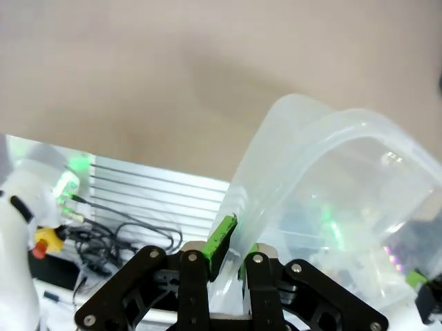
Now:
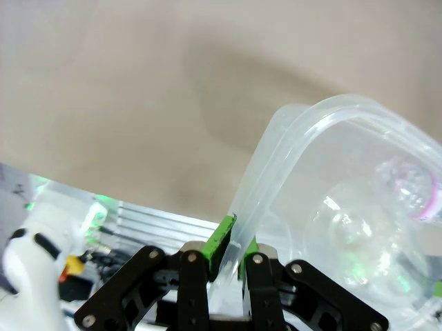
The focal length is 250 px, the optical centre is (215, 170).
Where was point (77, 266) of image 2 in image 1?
[54, 242]
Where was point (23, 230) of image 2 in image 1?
[1, 192]
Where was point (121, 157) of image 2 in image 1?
[78, 104]
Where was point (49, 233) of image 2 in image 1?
[22, 196]
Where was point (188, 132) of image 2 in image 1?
[137, 76]
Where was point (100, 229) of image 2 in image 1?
[73, 198]
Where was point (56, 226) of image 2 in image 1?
[29, 190]
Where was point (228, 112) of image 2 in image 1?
[172, 57]
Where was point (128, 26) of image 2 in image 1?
out of view
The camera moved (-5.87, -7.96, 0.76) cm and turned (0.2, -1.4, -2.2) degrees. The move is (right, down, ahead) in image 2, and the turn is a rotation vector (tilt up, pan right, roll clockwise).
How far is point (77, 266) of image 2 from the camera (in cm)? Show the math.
Match in image 1: (54, 242)
Lens distortion: too large to triangulate
Depth by eye ≈ 61.0 cm
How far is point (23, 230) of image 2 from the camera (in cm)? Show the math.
Match in image 1: (1, 192)
Lens distortion: too large to triangulate
Depth by eye ≈ 36.5 cm
